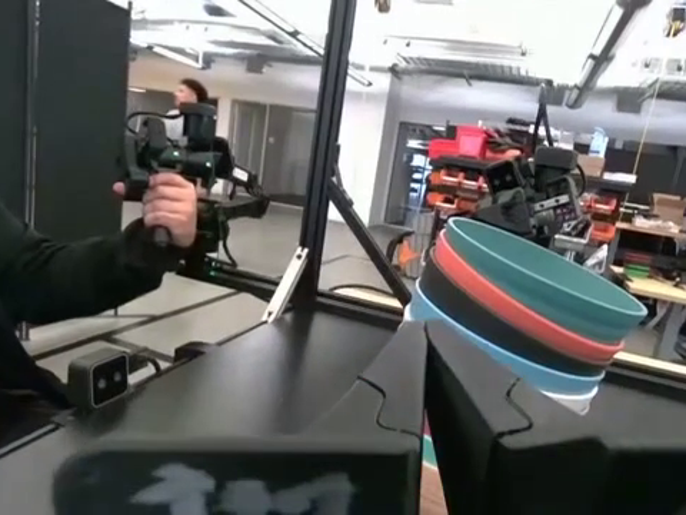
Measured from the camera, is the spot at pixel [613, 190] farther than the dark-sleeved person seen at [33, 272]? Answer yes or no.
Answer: yes
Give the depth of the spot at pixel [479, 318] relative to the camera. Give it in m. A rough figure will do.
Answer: 0.28 meters
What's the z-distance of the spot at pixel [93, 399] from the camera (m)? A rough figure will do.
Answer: 0.43 meters
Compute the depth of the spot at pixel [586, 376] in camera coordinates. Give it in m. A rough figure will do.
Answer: 0.28 meters
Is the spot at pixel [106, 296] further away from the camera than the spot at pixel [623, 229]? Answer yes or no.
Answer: no
